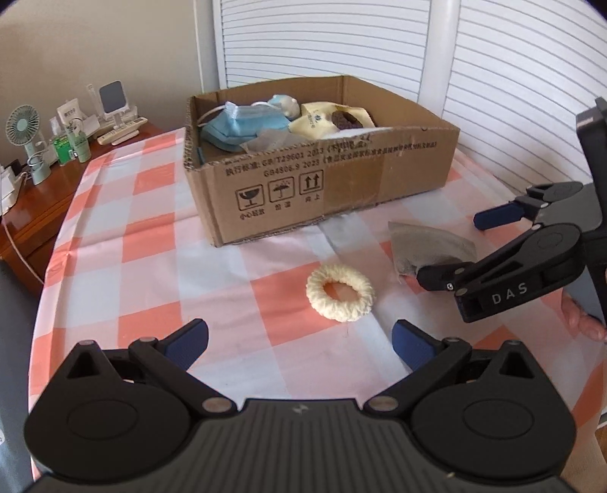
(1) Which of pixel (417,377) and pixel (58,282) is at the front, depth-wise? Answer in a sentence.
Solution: Pixel (417,377) and pixel (58,282) differ in depth, and the closer of them is pixel (417,377).
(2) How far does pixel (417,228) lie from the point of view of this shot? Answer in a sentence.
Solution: From the lens, pixel (417,228) is about 22.8 cm away.
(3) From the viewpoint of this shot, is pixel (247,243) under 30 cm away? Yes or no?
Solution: yes
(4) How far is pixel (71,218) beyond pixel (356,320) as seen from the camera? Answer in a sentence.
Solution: Subtracting the depth of pixel (356,320) from that of pixel (71,218) gives 8.2 cm.
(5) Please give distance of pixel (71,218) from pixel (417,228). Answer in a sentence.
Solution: A straight line from pixel (71,218) to pixel (417,228) would be 38.8 cm long.
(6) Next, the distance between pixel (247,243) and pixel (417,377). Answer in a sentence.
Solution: The distance from pixel (247,243) to pixel (417,377) is 18.9 cm.
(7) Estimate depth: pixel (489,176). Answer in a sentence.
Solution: In this image, the depth of pixel (489,176) is roughly 31.3 cm.
